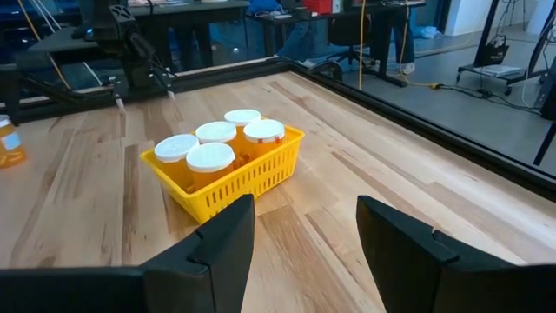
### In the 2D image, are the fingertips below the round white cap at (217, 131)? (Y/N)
Y

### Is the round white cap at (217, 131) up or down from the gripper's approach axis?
down

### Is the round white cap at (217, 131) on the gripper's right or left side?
left

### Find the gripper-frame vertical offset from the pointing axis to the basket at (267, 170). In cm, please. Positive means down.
6.4

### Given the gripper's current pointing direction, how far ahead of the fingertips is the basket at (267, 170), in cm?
18.4

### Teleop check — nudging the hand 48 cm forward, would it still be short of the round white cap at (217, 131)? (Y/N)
N

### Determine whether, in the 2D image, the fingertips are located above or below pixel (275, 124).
below

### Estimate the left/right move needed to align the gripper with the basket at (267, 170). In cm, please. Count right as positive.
-2.8

